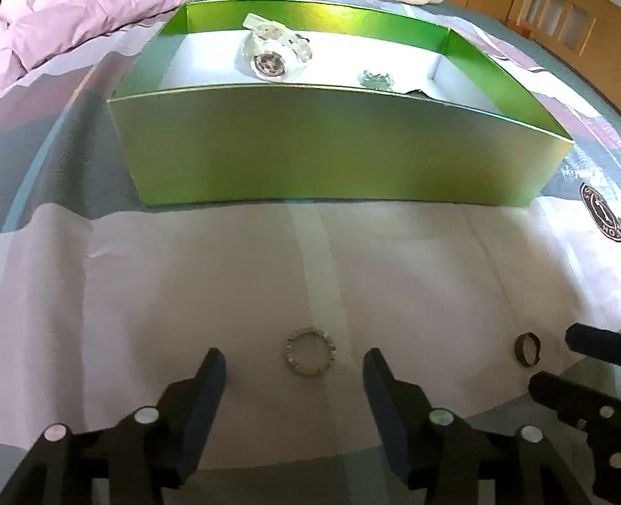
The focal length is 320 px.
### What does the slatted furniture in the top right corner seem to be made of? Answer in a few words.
Wood

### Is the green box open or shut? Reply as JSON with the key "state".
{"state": "open"}

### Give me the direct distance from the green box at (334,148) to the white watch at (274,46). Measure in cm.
~14.7 cm

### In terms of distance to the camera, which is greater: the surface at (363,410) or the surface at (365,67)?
the surface at (365,67)

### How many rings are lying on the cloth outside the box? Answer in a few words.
Two rings

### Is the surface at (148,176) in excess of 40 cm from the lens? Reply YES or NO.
NO

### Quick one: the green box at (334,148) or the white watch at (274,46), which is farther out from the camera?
the white watch

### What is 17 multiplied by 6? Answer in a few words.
102

